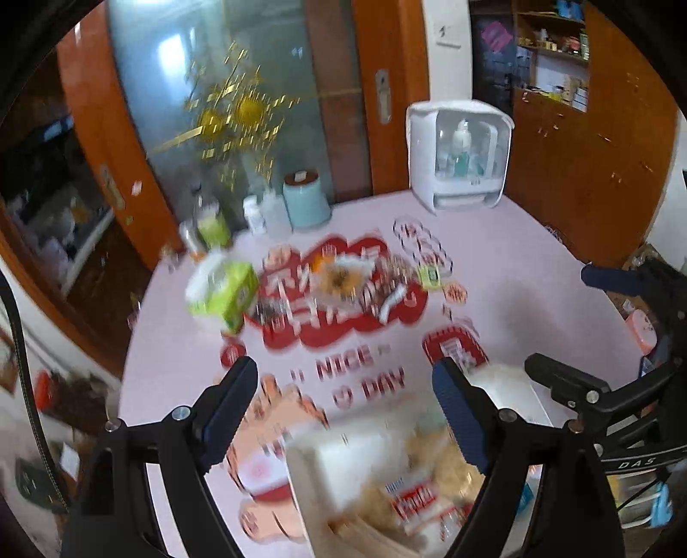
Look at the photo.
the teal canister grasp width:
98 mm
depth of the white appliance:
536 mm
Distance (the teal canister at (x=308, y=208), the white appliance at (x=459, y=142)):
421 mm
